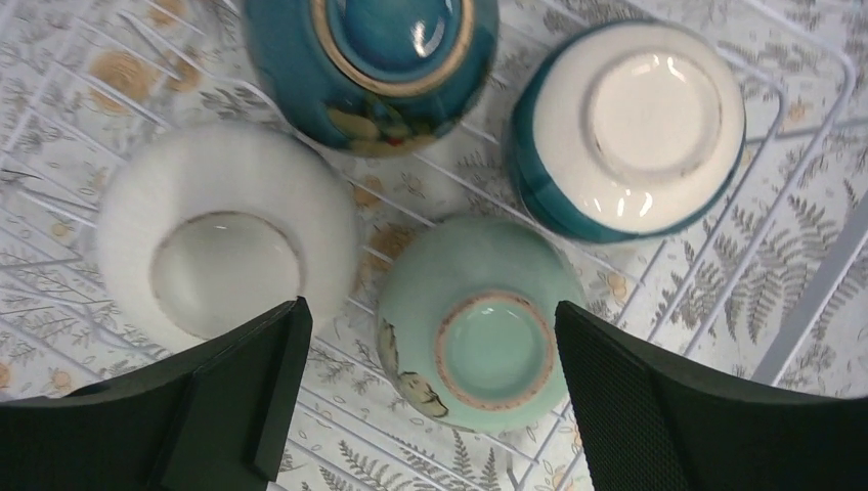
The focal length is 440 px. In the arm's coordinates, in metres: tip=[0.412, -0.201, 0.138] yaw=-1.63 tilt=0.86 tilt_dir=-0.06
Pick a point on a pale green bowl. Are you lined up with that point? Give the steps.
Pale green bowl: pixel (480, 280)
Spot straight below the gripper: (431, 290)
Offset right in the image ≈ 0.022 m
Offset up in the image ≈ 0.005 m
Image right, in the arm's axes = (cos(yaw), sin(yaw)) = (cos(-1.63), sin(-1.63)) = (-0.059, -0.998)
Image up, in the arm's axes = (-sin(yaw), cos(yaw)) = (0.998, -0.059)
Move = offset right · image right + offset up · image up = 0.022 · (-0.059, -0.998) + 0.005 · (0.998, -0.059) = (0.004, -0.022) m
Goal = tip + move = (0.412, -0.201) + (0.004, -0.022) = (0.416, -0.223) m
Length of the move = √(0.004² + (-0.022)²) = 0.022 m
Lined up (within 0.02 m)? 0.022 ≥ 0.02, so no
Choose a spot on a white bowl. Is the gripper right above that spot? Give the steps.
White bowl: pixel (227, 230)
Spot straight below the gripper: (431, 290)
Offset right in the image ≈ -0.075 m
Offset up in the image ≈ 0.027 m
Image right, in the arm's axes = (cos(yaw), sin(yaw)) = (cos(-1.63), sin(-1.63)) = (-0.059, -0.998)
Image up, in the arm's axes = (-sin(yaw), cos(yaw)) = (0.998, -0.059)
Move = offset right · image right + offset up · image up = -0.075 · (-0.059, -0.998) + 0.027 · (0.998, -0.059) = (0.031, 0.073) m
Goal = tip + move = (0.412, -0.201) + (0.031, 0.073) = (0.443, -0.128) m
Length of the move = √(0.031² + 0.073²) = 0.079 m
Lined up (within 0.02 m)? 0.079 ≥ 0.02, so no
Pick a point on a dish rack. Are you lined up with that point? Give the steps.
Dish rack: pixel (125, 69)
Spot straight below the gripper: (431, 290)
Offset right in the image ≈ -0.197 m
Offset up in the image ≈ 0.134 m
Image right, in the arm's axes = (cos(yaw), sin(yaw)) = (cos(-1.63), sin(-1.63)) = (-0.059, -0.998)
Image up, in the arm's axes = (-sin(yaw), cos(yaw)) = (0.998, -0.059)
Move = offset right · image right + offset up · image up = -0.197 · (-0.059, -0.998) + 0.134 · (0.998, -0.059) = (0.145, 0.189) m
Goal = tip + move = (0.412, -0.201) + (0.145, 0.189) = (0.557, -0.012) m
Length of the move = √(0.145² + 0.189²) = 0.238 m
Lined up (within 0.02 m)? 0.238 ≥ 0.02, so no
